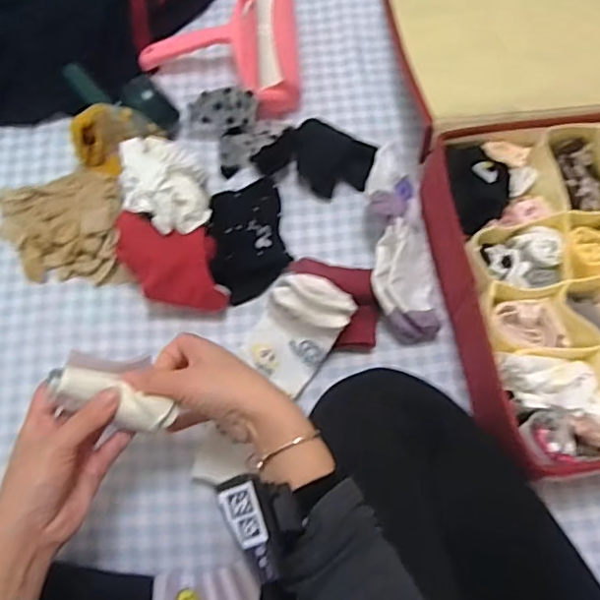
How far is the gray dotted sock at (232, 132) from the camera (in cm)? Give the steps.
Edge pixels: (201, 92), (252, 161)
Actual span ≈ 10.0 cm
Span in pixels = √((252 - 201)² + (161 - 92)²) = 86 px
Focal length ≈ 570 px
Depth = focal length × actual span / span in pixels = 570 × 10.0 / 86 = 66.3 cm
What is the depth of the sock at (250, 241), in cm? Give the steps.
Edge pixels: (249, 184), (249, 300)
Actual span ≈ 12.7 cm
Span in pixels = 300 - 184 = 116 px
Depth = focal length × actual span / span in pixels = 570 × 12.7 / 116 = 62.4 cm
